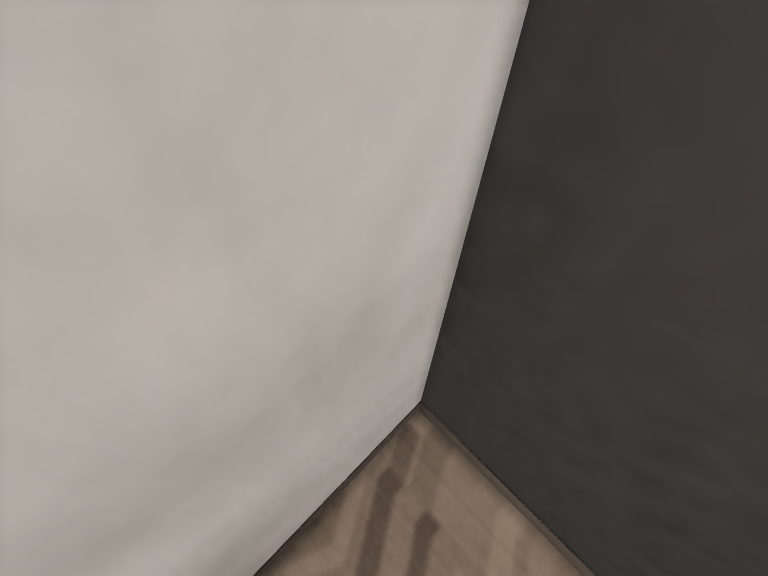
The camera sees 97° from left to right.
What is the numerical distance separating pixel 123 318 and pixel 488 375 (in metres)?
0.620

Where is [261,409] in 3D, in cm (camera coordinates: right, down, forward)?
(-12.6, 12.5, 34.9)

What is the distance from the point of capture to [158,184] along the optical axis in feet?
0.485

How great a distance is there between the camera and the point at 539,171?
330 mm

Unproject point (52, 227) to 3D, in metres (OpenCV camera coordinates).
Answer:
(-0.128, -0.023, 0.130)

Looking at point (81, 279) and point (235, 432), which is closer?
point (81, 279)

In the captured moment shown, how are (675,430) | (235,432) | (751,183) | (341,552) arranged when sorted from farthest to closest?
(341,552) → (675,430) → (235,432) → (751,183)

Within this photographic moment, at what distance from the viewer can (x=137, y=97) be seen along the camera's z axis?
0.409 feet

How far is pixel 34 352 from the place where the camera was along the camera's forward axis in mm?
154

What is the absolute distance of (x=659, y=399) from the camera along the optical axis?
15.30 inches

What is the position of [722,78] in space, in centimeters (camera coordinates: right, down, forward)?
(20.6, -12.7, 20.5)

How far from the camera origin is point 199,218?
17.1 cm

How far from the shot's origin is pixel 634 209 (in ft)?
0.940

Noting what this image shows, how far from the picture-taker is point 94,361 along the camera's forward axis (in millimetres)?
178

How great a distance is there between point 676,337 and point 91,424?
0.477 meters

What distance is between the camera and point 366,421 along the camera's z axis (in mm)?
742

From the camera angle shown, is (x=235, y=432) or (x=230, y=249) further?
(x=235, y=432)

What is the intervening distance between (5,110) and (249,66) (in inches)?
3.24

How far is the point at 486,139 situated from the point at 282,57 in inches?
9.58

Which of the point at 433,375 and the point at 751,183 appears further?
the point at 433,375

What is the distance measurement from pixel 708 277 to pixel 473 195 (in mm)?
227

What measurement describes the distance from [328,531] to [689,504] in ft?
3.067

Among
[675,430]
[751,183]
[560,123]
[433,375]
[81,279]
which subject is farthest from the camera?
[433,375]
